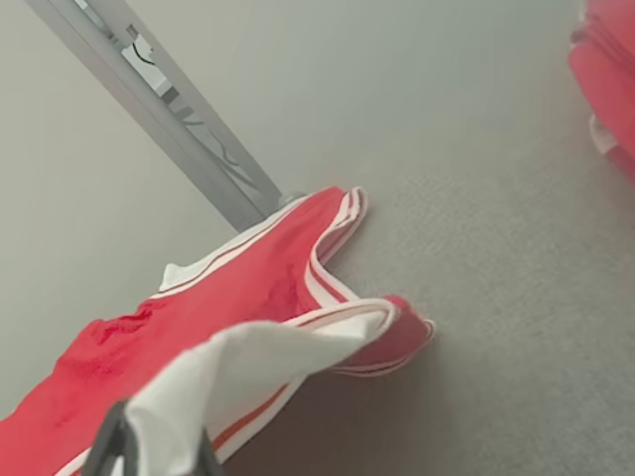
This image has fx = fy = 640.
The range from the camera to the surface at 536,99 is 14.5 inches.
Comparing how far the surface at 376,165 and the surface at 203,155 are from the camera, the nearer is the surface at 376,165.
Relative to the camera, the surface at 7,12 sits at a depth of 25.3 inches.
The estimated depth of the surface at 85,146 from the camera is 28.4 inches.
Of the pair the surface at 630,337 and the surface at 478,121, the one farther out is the surface at 478,121.
